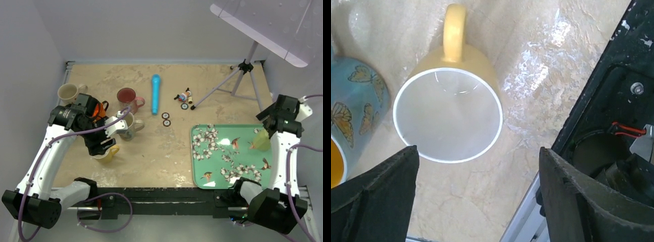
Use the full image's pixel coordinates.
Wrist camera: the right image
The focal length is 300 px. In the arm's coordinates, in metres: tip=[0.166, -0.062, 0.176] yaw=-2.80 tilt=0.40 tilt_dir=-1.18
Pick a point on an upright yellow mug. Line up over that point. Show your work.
Upright yellow mug: pixel (447, 115)
Going straight down, the gripper lands at: (488, 56)
Offset right in the picture ≈ -0.039 m
Offset up in the picture ≈ -0.049 m
Picture right, in the arm's axes = (cos(yaw), sin(yaw)) = (cos(-2.80), sin(-2.80)) = (-0.942, -0.335)
Picture up, in the arm's axes = (-sin(yaw), cos(yaw)) = (0.335, -0.942)
Move = offset right × picture right + offset up × picture up = -0.039 × (-0.942, -0.335) + (-0.049) × (0.335, -0.942) = (0.020, 0.059) m
Goal = tip + move = (0.166, -0.062) + (0.020, 0.059) = (0.186, -0.003) m
Distance to move = √(0.020² + 0.059²) = 0.062 m
Already lined up (within 0.02 m)? 0.062 ≥ 0.02, so no
